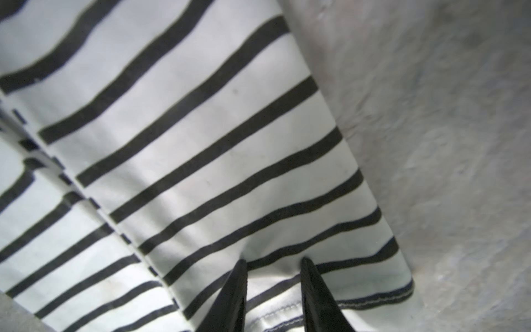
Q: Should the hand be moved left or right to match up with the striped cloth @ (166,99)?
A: left
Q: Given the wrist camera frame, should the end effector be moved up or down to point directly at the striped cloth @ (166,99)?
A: up
